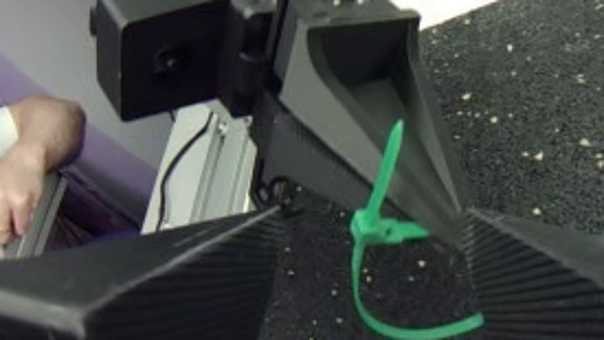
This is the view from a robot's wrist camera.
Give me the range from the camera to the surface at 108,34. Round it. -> 16 cm.
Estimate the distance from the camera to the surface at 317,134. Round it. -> 17 cm.
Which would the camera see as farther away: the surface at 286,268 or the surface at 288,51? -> The surface at 286,268.
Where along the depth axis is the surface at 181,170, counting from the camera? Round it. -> 60 cm.
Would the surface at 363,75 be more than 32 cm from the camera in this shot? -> No.
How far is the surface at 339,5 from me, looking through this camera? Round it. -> 16 cm.
